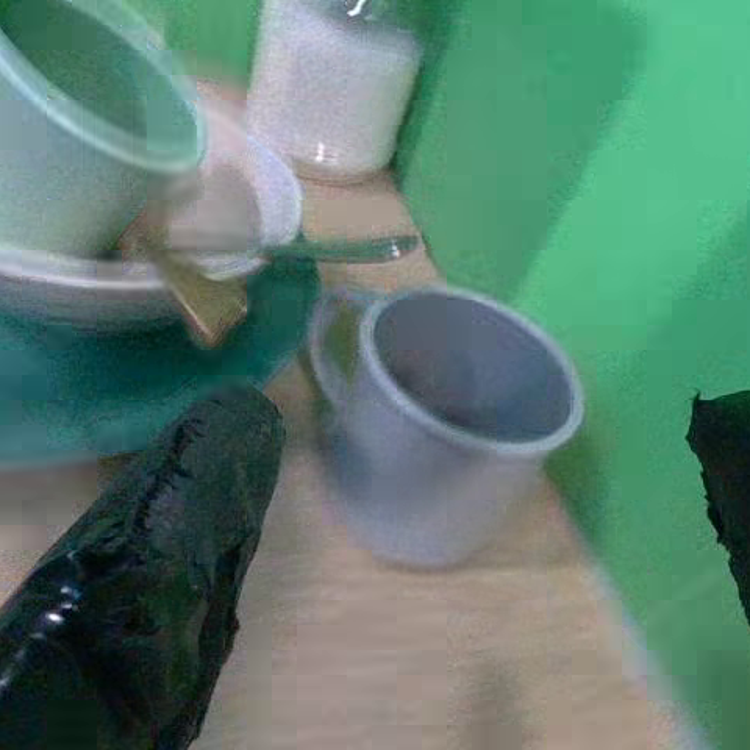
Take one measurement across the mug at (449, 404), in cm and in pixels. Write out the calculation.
Actual span ≈ 10.0 cm
Edges: (430, 285), (474, 552)
Span in the image = sqrt((474 - 430)^2 + (552 - 285)^2) = 271 px
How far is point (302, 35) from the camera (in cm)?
35.8
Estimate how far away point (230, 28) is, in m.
0.427
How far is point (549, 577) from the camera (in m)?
0.253
